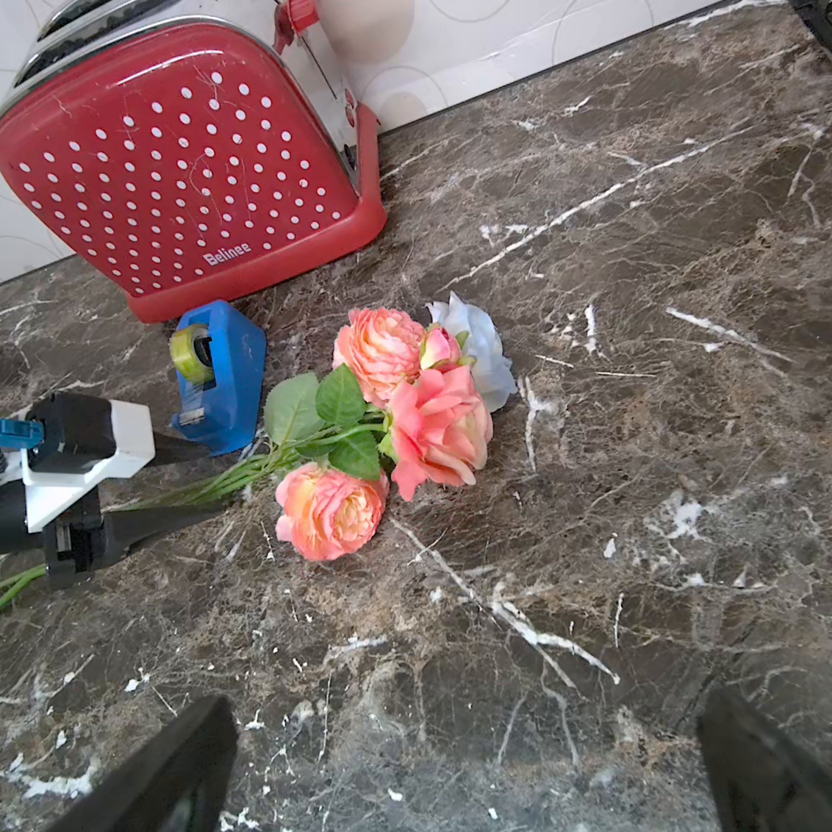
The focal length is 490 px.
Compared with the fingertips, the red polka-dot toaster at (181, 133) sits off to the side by 21.0cm to the left.
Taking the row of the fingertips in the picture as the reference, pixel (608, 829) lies below it.
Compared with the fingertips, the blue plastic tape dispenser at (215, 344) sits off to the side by 21.3cm to the left.
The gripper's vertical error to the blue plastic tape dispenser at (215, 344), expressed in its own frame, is 3.0cm down.
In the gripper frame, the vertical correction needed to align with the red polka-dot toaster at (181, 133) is 11.3cm up.
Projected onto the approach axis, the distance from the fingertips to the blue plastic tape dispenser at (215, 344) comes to 33.5cm.
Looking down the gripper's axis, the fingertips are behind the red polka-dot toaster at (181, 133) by 34.6cm.
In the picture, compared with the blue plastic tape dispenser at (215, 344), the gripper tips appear lower.
